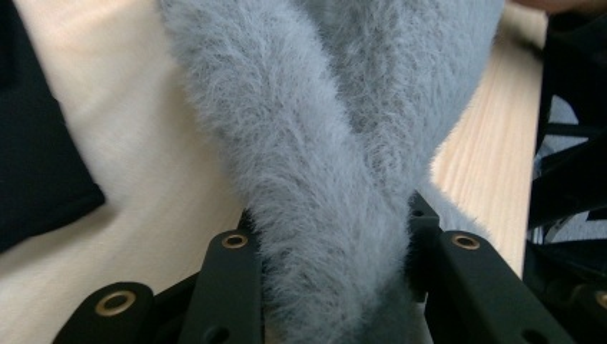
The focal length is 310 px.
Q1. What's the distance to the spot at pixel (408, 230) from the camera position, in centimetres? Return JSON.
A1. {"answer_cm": 7.9}

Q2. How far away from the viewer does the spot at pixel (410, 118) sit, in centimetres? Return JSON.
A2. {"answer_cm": 7.9}

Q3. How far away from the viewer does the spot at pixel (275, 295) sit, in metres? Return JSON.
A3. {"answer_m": 0.072}

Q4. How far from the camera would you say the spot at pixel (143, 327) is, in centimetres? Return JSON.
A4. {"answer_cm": 5.3}

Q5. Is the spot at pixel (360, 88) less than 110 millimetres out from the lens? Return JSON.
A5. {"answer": true}

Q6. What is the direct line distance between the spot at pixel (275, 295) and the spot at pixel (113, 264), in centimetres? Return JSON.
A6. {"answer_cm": 6.9}

